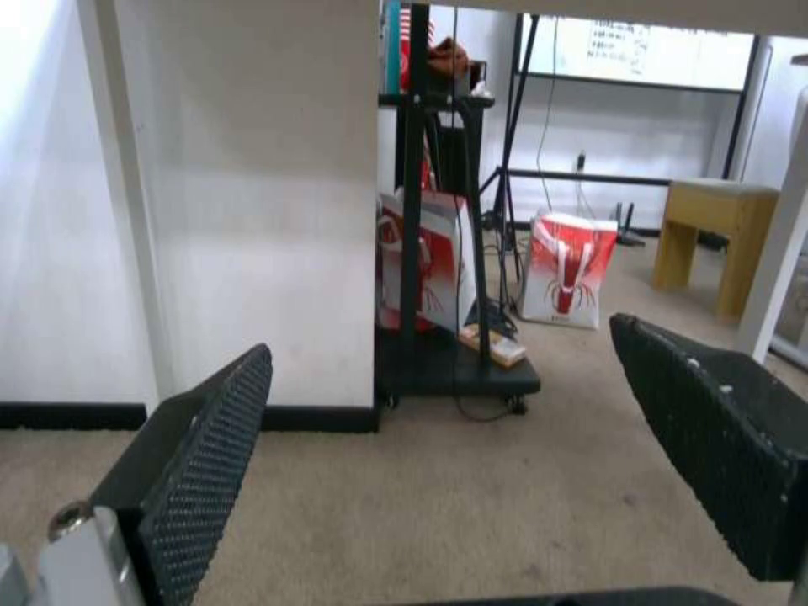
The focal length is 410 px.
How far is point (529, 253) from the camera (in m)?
1.514
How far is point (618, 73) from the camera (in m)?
2.506
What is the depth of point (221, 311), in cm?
84.6
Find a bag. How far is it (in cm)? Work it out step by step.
Location: (571, 249)
Endpoints: (527, 263), (603, 275)
Size in the image = √((603 - 527)² + (275 - 263)²) = 77 px
Actual size ≈ 26.4 cm
Distance from the camera = focal length · actual size / size in the image = 410 · 26.4 / 77 = 140.6 cm
